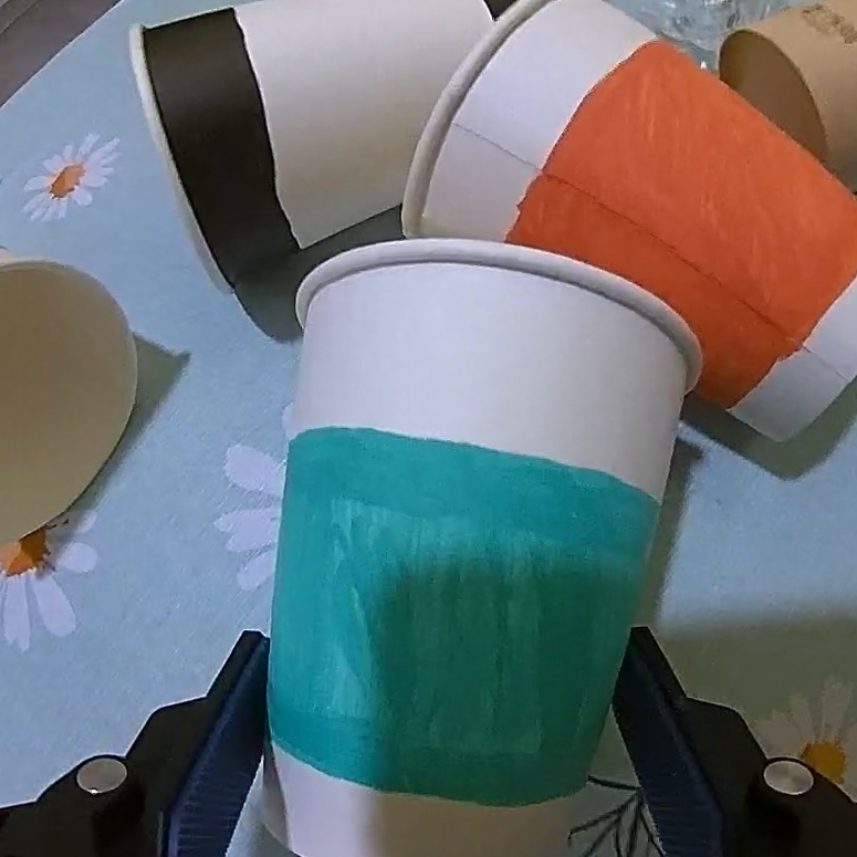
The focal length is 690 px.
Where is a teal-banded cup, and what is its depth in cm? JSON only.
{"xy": [487, 405], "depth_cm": 8.7}
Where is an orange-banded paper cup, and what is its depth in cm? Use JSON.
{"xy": [585, 139], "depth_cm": 11.0}
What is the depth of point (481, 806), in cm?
8.7
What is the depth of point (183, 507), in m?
0.17
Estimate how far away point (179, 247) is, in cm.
18.8
